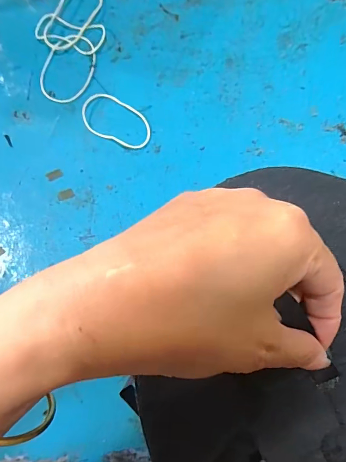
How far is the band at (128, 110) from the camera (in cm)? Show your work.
Opposite edges: (82, 105), (151, 139)
Real size: about 6.4 cm
Apparent size = sqrt((151 - 82)^2 + (139 - 105)^2) = 77 px
Focal length: about 350 px
Distance from the camera = focal length * real size / apparent size = 350 * 6.4 / 77 = 29.1 cm
